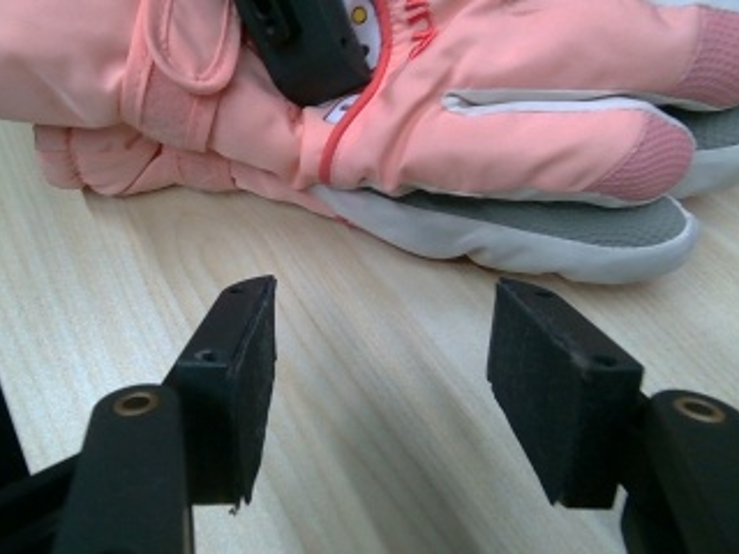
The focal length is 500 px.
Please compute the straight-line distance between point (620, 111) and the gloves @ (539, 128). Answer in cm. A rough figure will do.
Just about 2 cm.
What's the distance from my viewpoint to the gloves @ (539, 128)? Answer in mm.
About 121 mm.
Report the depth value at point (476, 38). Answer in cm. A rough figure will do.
The depth is 13 cm.
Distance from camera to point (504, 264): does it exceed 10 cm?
yes
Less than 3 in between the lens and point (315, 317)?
no
